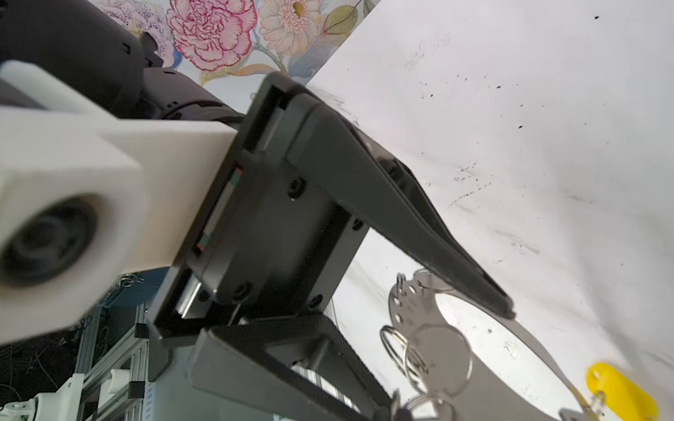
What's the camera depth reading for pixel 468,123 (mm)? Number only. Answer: 380
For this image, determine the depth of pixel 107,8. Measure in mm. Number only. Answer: 602
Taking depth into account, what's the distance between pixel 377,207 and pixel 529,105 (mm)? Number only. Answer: 300
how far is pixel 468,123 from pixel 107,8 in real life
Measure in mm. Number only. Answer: 557
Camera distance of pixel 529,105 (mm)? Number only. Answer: 333
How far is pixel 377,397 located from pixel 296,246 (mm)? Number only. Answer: 62
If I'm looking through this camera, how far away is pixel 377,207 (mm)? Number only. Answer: 109
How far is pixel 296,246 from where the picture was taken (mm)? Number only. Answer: 146
